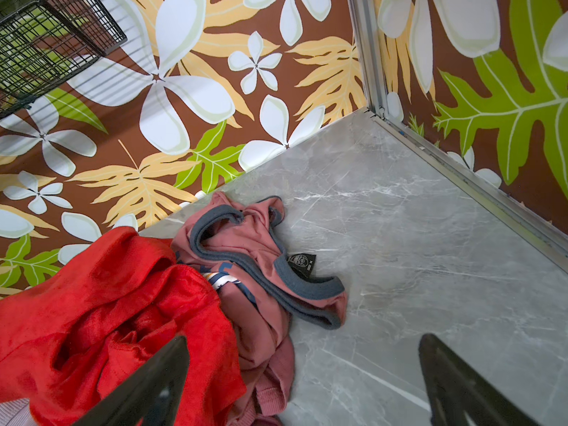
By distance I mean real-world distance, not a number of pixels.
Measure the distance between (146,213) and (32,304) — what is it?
40.4cm

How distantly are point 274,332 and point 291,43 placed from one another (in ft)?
1.500

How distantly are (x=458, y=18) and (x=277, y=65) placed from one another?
0.989 feet

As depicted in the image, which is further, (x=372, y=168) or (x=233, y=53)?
(x=233, y=53)

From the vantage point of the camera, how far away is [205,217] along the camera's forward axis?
0.317 m

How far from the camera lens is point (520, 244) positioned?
0.222 metres

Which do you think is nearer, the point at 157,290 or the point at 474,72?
the point at 157,290

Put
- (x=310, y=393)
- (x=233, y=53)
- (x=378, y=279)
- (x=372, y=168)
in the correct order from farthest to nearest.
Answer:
1. (x=233, y=53)
2. (x=372, y=168)
3. (x=378, y=279)
4. (x=310, y=393)

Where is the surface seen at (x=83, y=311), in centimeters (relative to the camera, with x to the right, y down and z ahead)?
(-16.1, 7.5, 20.8)

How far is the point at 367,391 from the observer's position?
0.686 ft

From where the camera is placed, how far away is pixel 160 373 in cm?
8.1

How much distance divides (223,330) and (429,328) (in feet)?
0.623

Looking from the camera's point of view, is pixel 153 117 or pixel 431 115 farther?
pixel 153 117

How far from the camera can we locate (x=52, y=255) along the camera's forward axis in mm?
623

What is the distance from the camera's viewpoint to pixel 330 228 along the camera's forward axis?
1.120 feet

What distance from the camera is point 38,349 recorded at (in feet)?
0.644

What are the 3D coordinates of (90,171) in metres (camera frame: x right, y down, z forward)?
(-0.392, -0.079, 0.521)

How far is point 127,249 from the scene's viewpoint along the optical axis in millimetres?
274

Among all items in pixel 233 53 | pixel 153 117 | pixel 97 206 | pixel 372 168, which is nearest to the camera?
pixel 372 168

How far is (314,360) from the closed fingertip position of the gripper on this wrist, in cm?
17.8

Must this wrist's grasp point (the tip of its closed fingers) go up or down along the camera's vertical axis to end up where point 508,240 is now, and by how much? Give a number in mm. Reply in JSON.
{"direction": "up", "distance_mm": 24}

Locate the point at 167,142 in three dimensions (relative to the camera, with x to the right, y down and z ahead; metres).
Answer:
(-0.238, -0.135, 0.513)

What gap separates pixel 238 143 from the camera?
0.543m

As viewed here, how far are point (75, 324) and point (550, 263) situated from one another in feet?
1.375

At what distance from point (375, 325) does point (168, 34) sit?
50.6 centimetres

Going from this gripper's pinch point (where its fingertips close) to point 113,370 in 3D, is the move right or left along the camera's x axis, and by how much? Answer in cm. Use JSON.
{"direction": "left", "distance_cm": 14.2}

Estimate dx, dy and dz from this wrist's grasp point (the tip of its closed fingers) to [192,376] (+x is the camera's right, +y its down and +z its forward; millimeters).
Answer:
(-80, 74, 107)
